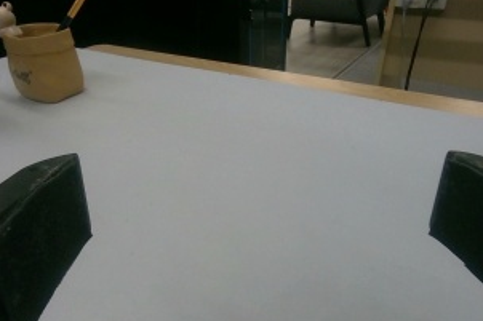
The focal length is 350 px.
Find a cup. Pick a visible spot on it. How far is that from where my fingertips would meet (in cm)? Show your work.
Where the fingertips would meet: pixel (261, 200), depth ≈ 11.2 cm
Cup: pixel (43, 61), depth ≈ 38.9 cm
Ahead = object depth - fingertip depth = 38.9 - 11.2 = 27.7 cm
Right of the fingertips ≈ -22.3 cm
Down from the fingertips ≈ -13.7 cm
Straight-line distance = sqrt(ahead^2 + right^2 + down^2) = sqrt(27.7^2 + (-22.3)^2 + (-13.7)^2) = 38.1 cm
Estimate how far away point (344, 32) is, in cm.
363.2
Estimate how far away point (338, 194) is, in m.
0.251
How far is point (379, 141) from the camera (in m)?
0.311
